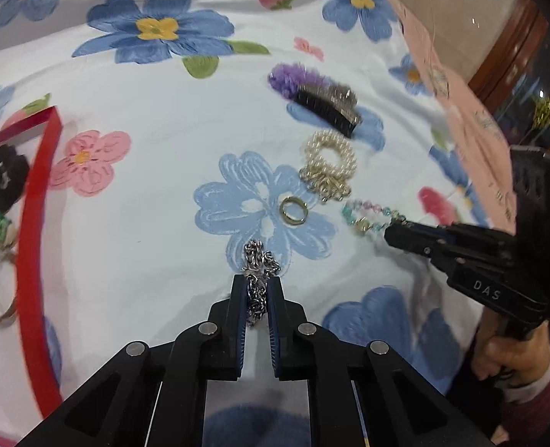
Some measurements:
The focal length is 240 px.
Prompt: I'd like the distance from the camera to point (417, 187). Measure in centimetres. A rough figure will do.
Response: 27

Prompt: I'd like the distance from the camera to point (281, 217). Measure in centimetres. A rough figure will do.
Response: 18

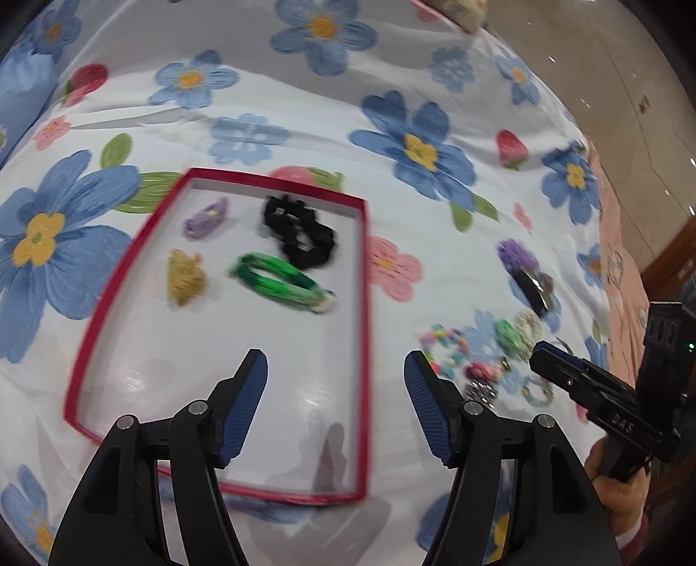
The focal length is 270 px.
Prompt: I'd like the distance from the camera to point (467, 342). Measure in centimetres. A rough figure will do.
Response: 26

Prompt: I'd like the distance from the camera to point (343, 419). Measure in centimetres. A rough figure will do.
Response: 18

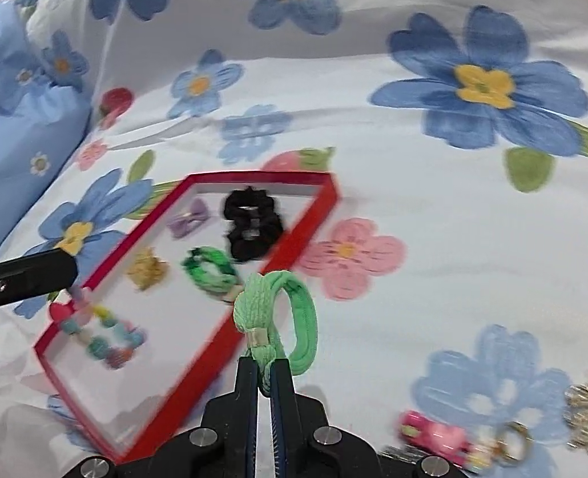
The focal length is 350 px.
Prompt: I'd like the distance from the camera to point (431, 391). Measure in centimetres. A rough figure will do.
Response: 18

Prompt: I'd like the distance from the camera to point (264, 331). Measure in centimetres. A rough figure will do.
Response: 13

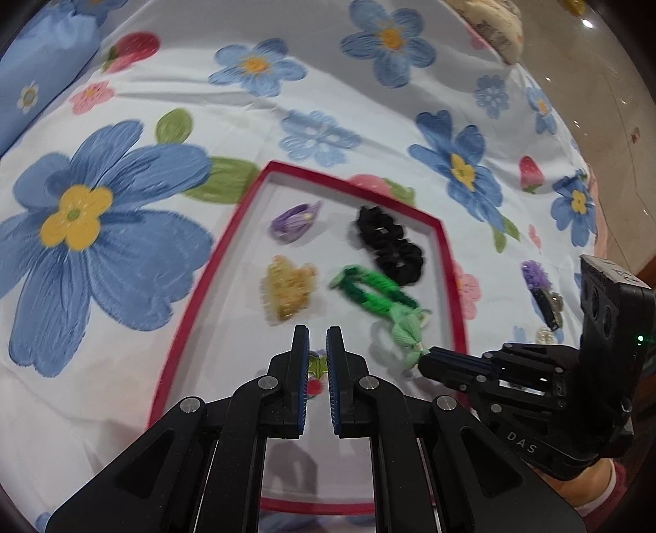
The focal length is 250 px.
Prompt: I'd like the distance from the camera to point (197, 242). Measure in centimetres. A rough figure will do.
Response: 18

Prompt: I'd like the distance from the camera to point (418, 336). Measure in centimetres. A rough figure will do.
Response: 17

